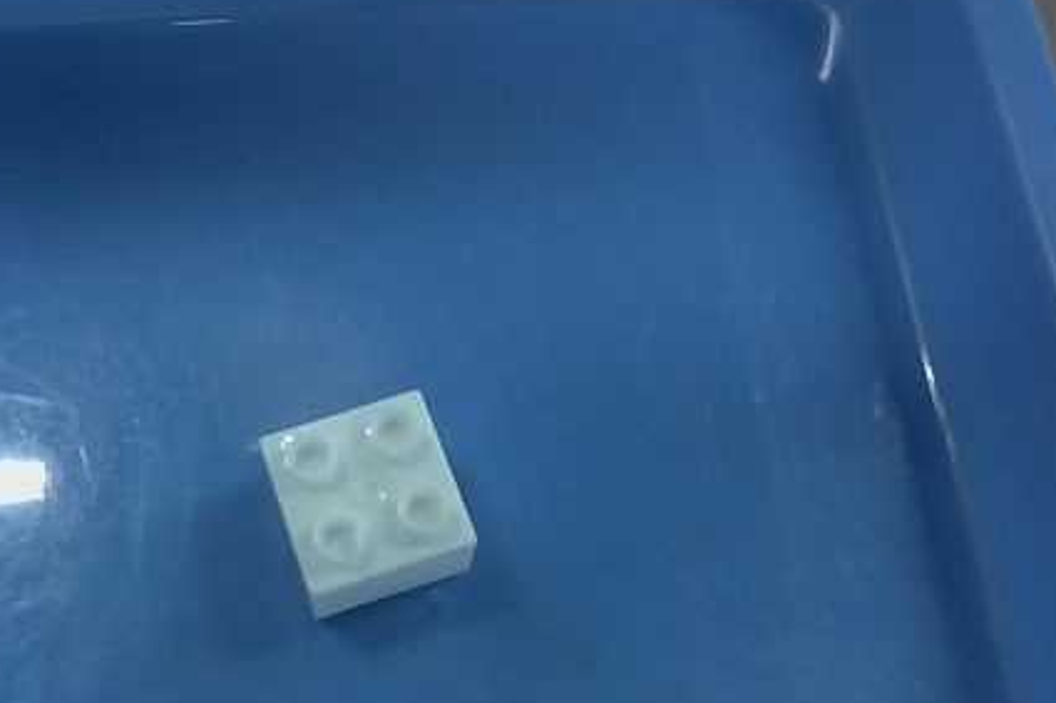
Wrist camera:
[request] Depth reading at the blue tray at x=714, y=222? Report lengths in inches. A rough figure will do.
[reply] Roughly 10 inches from the viewpoint.
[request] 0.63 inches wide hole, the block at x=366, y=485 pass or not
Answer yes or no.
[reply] no
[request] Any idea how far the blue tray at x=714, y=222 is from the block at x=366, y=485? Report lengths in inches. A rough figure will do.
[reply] Best guess: 4 inches.
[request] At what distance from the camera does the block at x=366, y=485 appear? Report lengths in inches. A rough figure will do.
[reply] 8 inches.
